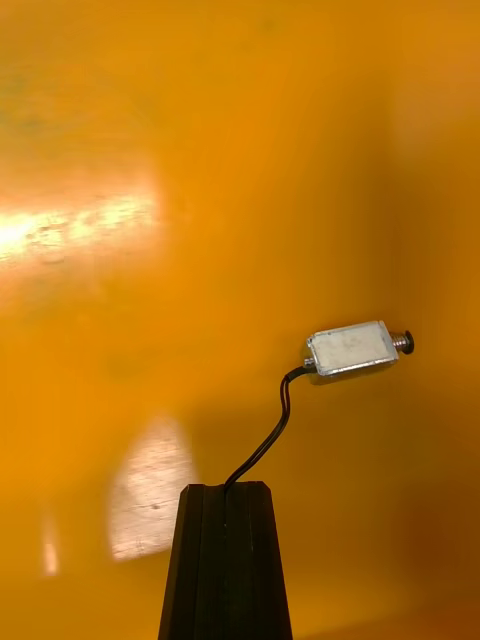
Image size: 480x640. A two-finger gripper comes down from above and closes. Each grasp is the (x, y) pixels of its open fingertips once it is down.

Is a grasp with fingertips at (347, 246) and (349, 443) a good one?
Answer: No

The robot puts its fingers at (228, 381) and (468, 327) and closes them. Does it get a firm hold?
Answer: Yes

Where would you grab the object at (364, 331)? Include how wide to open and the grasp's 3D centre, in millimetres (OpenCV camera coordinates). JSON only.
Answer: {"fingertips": [[279, 361], [417, 339]], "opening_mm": 39, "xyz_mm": [33, 11, 109]}

